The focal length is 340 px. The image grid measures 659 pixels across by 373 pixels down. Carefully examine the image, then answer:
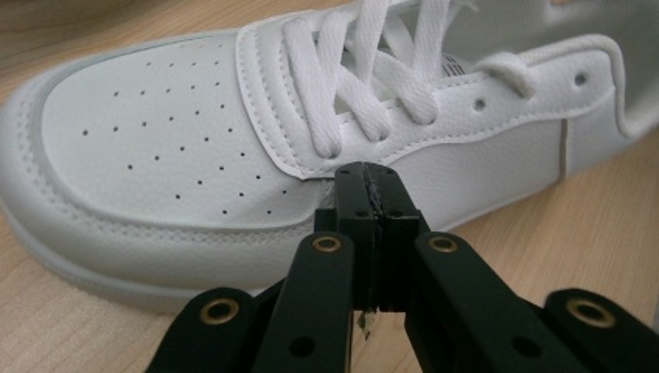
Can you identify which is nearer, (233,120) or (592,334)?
(592,334)

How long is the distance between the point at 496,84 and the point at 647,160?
0.23 meters

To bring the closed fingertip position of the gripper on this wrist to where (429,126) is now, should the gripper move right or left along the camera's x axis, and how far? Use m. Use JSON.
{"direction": "right", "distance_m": 0.029}

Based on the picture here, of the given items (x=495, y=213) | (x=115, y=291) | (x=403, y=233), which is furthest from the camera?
(x=495, y=213)

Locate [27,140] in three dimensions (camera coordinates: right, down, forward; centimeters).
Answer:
(-10.1, -1.5, 11.2)

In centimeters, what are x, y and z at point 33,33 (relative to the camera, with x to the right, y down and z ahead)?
(-13.8, -7.1, 15.6)

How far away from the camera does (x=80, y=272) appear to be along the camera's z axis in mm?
113

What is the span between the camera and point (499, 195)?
0.17m

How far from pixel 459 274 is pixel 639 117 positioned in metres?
0.16

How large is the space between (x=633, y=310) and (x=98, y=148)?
289 millimetres

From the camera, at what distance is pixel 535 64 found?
12.5 centimetres

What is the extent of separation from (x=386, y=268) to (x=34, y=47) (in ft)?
0.61

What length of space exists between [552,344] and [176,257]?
4.04 inches

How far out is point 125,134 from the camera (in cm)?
12.4

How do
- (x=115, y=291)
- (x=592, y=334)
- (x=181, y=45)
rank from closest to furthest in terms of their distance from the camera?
(x=592, y=334)
(x=115, y=291)
(x=181, y=45)

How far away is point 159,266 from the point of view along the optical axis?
10.9 centimetres

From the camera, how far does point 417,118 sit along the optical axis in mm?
124

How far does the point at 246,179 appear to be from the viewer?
0.12 m

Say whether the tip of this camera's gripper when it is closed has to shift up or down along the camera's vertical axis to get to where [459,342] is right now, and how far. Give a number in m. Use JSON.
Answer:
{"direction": "down", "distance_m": 0.023}

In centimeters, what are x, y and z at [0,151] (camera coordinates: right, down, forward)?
(-10.7, -1.1, 10.9)

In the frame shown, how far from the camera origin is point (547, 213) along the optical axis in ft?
0.69

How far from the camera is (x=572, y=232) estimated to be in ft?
0.69

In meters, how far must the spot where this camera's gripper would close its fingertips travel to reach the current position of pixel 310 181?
0.02

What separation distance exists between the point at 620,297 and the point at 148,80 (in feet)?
0.92

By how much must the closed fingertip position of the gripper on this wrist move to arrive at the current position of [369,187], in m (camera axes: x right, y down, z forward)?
(0.002, -0.002, -0.014)

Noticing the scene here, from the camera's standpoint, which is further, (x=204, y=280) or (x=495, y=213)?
(x=495, y=213)
